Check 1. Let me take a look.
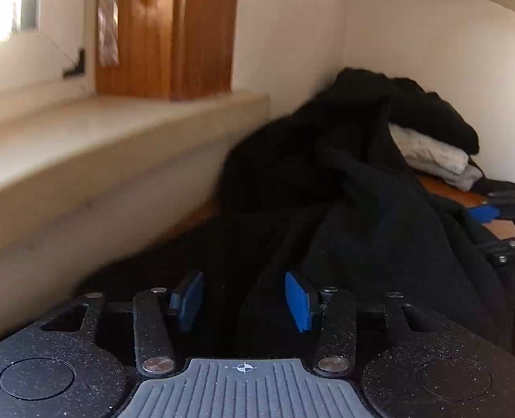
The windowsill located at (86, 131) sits 0.134 meters from the camera.
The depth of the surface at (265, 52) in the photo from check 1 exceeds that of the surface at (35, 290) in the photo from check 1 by 0.164 meters.
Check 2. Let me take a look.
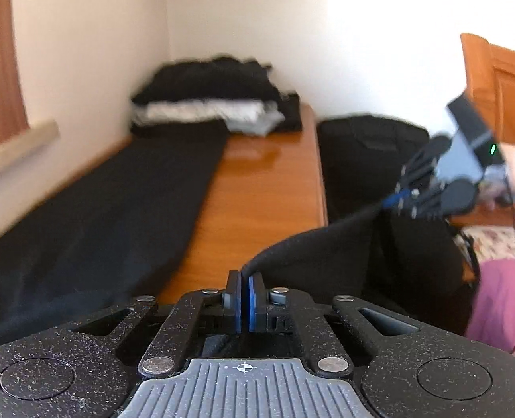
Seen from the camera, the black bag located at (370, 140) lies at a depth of 0.771 meters.
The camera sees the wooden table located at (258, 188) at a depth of 0.398 meters.
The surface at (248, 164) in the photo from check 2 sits 0.466 meters from the camera.
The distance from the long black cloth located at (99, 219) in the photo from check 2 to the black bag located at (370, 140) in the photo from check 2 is 0.702 meters.
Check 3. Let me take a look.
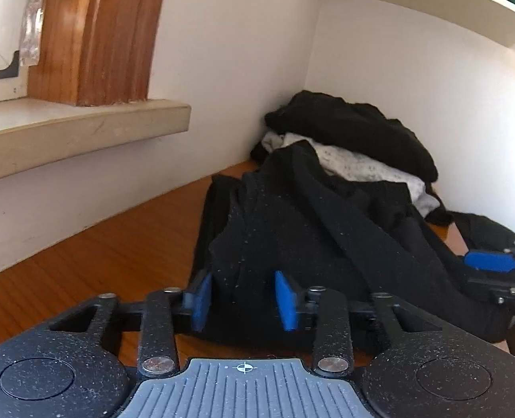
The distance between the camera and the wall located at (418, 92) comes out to 0.630 meters.
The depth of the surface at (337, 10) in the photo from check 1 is 0.519 meters.
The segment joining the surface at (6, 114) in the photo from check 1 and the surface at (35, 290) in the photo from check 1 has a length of 0.132 meters.
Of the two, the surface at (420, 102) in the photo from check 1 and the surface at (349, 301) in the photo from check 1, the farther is the surface at (420, 102) in the photo from check 1.
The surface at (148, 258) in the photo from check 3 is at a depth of 0.233 meters.
